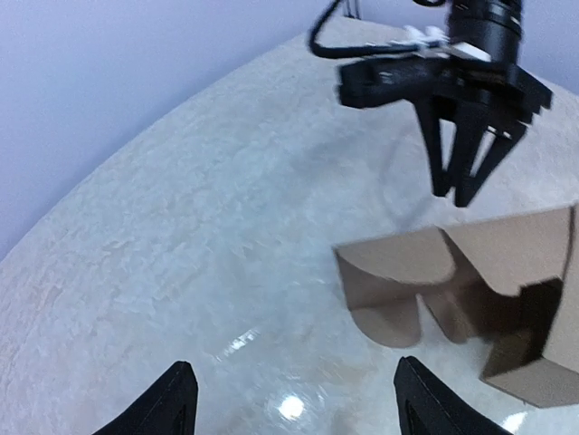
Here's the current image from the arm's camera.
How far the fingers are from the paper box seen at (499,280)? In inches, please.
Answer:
4.5 inches
